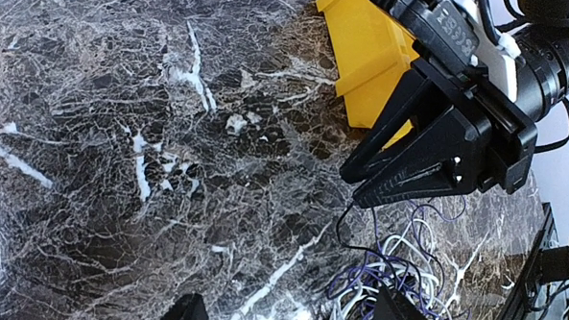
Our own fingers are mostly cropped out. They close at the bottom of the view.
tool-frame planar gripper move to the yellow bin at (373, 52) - Right: 6.7 centimeters, up: 4.6 centimeters.
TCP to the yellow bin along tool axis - 19.0 centimeters.
